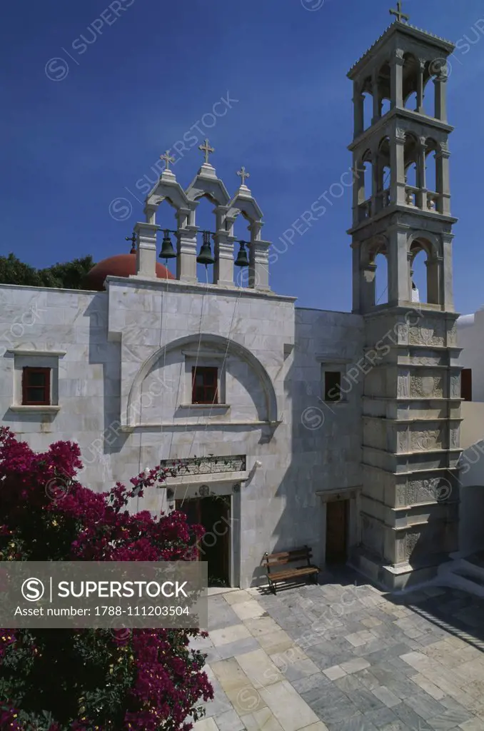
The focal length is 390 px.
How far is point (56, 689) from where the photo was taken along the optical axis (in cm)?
466

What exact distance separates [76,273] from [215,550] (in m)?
25.1

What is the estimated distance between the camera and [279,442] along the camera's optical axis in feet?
39.5

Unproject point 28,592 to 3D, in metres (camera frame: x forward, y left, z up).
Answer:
(4.95, 2.73, -2.91)

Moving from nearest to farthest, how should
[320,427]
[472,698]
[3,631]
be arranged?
[3,631] < [472,698] < [320,427]

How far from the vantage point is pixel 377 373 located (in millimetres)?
12805

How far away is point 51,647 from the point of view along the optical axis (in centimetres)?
488

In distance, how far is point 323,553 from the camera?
41.0ft

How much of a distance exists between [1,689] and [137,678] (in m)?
1.49

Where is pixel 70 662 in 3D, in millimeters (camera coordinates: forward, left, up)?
(4902, 2176, -3760)

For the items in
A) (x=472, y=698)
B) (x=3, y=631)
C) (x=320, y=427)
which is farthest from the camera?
(x=320, y=427)

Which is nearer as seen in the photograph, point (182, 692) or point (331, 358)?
point (182, 692)

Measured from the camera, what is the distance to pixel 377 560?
12.1 m

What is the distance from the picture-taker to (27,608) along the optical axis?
4.86 metres

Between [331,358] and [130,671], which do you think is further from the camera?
[331,358]

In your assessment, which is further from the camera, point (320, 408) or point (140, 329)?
point (320, 408)

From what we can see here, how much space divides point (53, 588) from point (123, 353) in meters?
6.15

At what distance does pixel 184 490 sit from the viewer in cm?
1098

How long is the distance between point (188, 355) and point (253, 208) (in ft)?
16.4

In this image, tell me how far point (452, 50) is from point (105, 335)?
15.1 meters

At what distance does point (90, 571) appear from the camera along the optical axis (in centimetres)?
485

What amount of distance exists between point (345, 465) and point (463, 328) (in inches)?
487

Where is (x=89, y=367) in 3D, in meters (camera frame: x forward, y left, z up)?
(10.04, 3.96, -0.05)
